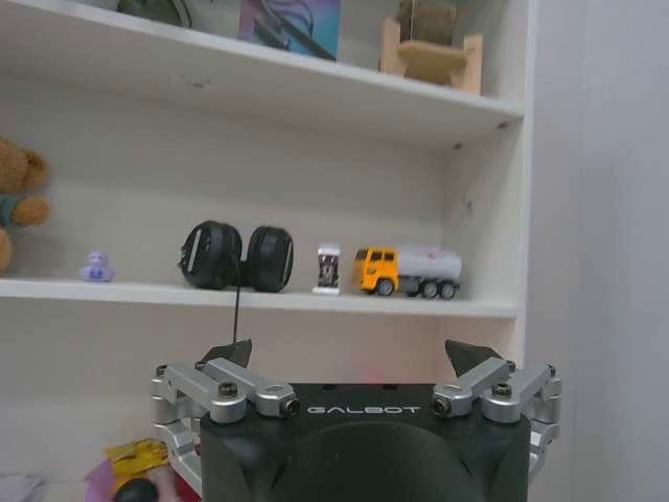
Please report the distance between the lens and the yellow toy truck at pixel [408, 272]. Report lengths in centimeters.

73.7 cm, roughly.

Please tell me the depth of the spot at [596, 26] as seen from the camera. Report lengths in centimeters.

The depth is 102.0 cm.

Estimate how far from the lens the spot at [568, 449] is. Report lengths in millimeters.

Close to 1041 mm.

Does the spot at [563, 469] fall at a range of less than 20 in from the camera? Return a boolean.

false

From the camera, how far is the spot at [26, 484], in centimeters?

Roughly 64.0 cm.

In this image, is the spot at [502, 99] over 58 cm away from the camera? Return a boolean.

true

